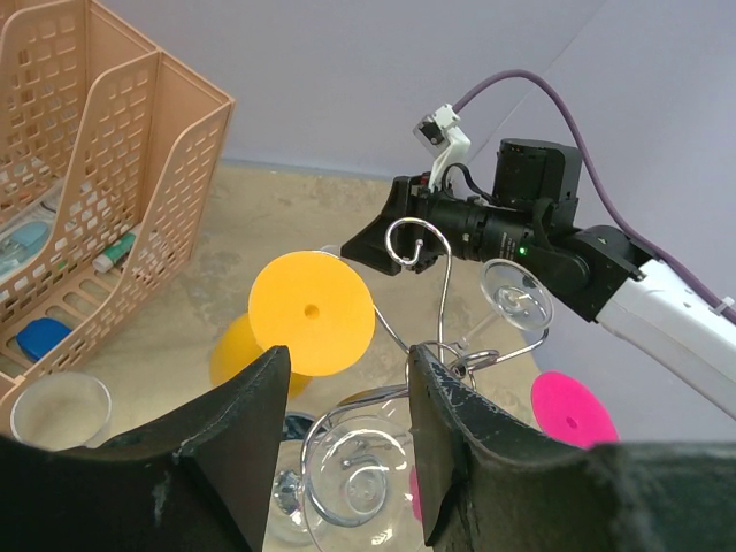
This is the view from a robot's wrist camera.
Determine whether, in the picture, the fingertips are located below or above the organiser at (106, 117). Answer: Below
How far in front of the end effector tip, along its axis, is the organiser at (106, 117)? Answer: Roughly 30.0cm
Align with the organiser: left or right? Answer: Left
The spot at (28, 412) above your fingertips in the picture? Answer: No
